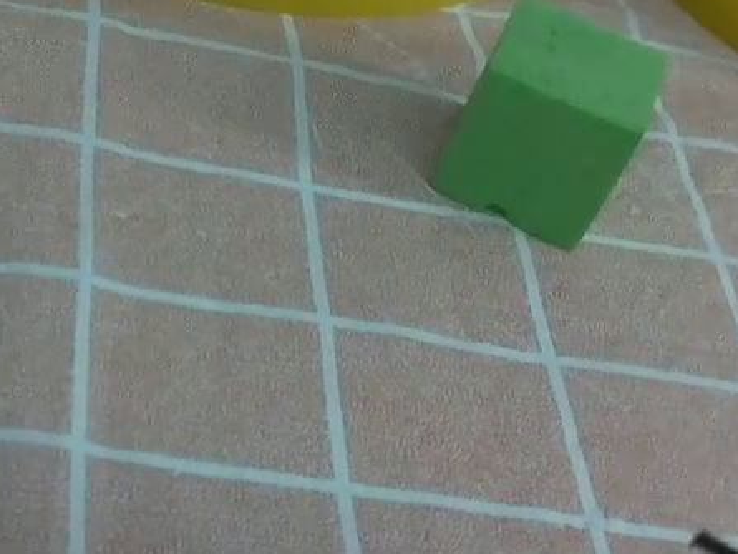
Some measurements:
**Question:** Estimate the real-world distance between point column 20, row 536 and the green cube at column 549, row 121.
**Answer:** 146 mm.

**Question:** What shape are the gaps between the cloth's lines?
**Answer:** They are roughly square, four-sided shapes.

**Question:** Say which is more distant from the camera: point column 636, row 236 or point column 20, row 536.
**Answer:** Point column 636, row 236.

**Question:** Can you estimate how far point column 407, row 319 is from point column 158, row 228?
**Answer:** 54 mm.

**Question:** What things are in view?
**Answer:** A green block, a checked cloth, parts of yellow objects at the top, and a small dark tip at the bottom right.

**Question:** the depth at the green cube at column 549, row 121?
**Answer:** 321 mm.

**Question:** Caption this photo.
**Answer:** A block sits on a cloth with a pale grid pattern, with yellow objects partly visible at the top edge.

